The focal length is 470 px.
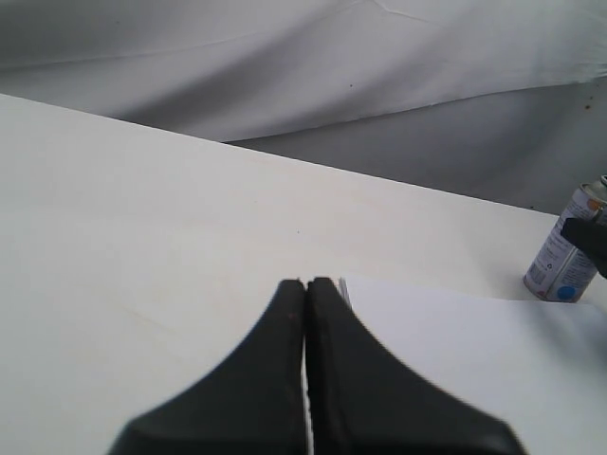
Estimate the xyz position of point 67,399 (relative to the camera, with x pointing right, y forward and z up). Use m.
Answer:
(-0.145, 0.293, -0.120)

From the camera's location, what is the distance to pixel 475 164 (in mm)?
1011

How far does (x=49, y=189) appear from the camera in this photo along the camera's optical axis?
1.575ft

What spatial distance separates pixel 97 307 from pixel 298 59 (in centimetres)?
60.9

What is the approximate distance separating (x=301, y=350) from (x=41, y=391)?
0.915 ft

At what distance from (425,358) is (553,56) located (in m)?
0.709

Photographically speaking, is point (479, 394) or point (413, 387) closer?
point (413, 387)

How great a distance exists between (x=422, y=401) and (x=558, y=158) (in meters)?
1.097

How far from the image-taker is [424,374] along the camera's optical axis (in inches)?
15.20

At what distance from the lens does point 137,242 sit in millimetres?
442

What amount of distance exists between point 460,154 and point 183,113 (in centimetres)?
57.3

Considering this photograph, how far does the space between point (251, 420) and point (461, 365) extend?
0.394 metres

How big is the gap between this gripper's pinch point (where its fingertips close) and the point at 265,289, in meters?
0.315

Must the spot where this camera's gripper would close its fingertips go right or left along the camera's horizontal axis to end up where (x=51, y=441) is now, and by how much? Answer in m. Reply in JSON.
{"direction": "left", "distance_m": 0.144}

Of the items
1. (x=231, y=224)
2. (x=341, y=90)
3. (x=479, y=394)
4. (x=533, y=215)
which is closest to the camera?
(x=479, y=394)

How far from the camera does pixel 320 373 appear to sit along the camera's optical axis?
0.283ft

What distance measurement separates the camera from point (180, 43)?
81.1 centimetres

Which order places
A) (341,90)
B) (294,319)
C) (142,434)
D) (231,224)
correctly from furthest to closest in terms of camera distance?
(341,90) > (231,224) > (294,319) > (142,434)

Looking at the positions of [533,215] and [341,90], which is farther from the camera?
[341,90]

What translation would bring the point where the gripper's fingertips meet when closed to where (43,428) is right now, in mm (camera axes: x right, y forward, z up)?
(-152, 155, -98)

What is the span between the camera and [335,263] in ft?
1.624

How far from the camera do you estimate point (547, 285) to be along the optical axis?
0.522 meters

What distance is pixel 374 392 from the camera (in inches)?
2.61

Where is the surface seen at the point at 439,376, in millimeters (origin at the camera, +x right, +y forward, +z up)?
(114, 388, -141)

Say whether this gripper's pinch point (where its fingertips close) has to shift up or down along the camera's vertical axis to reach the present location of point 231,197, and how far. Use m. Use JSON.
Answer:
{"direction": "up", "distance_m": 0.042}

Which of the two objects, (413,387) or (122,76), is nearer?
(413,387)

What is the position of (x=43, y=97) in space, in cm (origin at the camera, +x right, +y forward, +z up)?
(-46.5, 84.8, 19.6)
